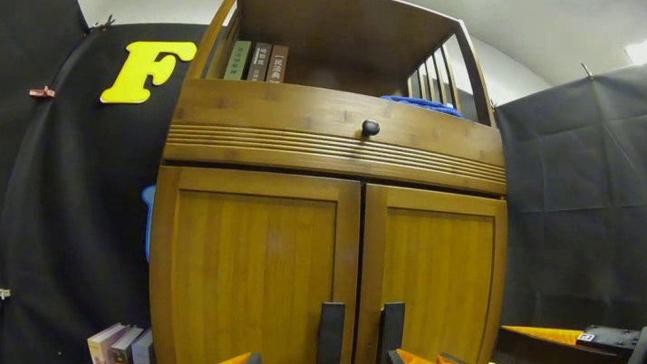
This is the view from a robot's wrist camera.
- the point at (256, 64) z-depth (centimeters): 68.2
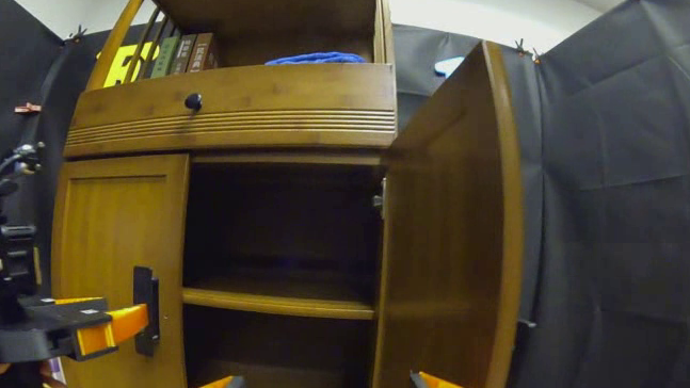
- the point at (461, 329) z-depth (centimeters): 17.1
